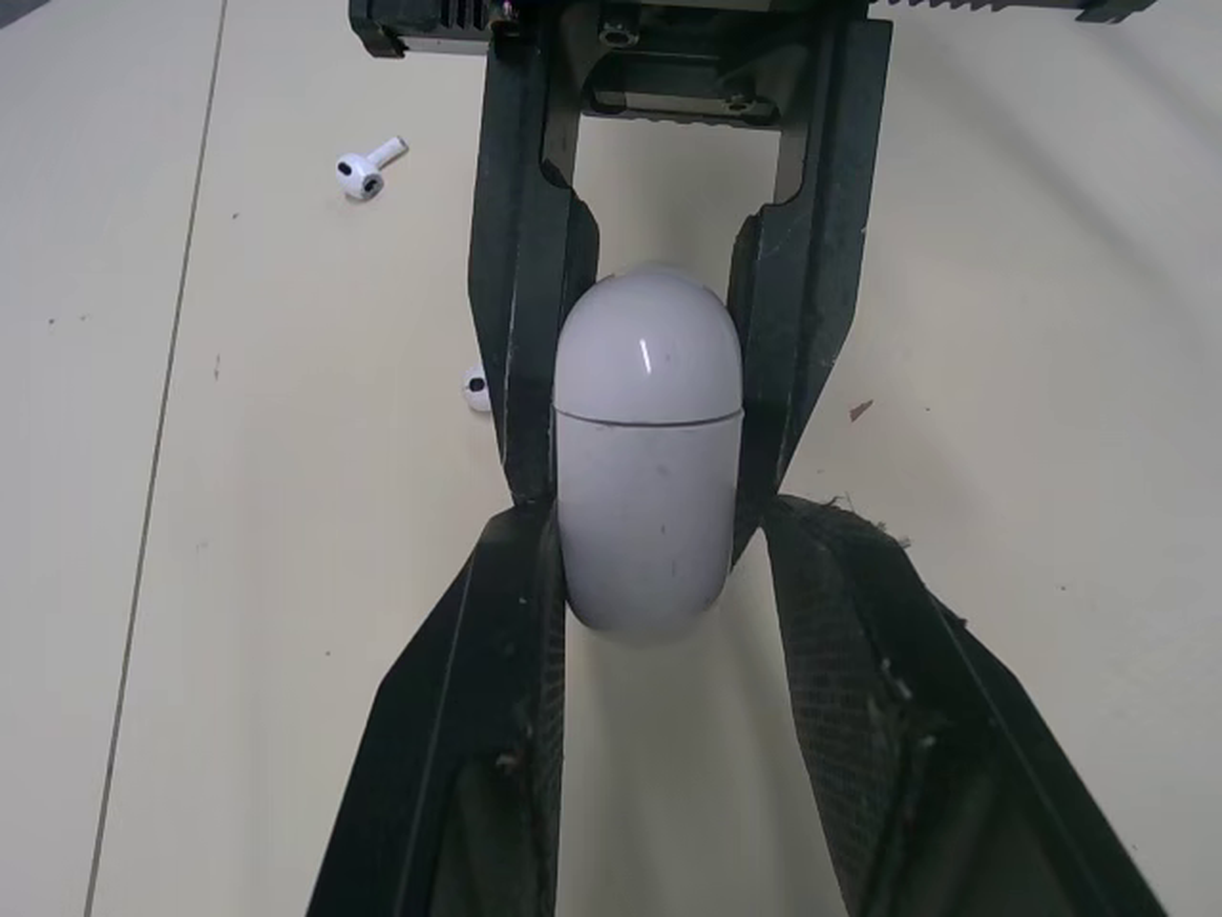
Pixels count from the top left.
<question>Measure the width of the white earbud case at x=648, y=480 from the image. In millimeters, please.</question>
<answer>21 millimeters</answer>
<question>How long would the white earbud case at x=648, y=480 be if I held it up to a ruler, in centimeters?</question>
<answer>4.3 centimeters</answer>
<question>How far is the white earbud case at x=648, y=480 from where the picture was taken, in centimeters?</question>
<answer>8.2 centimeters</answer>
